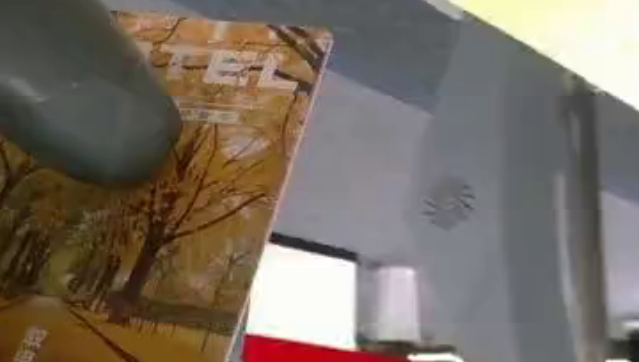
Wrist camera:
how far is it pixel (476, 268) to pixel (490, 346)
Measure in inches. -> around 5.3 in
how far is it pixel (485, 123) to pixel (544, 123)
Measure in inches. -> around 5.0 in
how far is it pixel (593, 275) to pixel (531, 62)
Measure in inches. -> around 25.0 in
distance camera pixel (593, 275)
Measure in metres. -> around 1.902 m
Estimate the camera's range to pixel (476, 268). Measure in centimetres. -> around 136.7 cm
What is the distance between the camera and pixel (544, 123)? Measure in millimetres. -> around 1498 mm
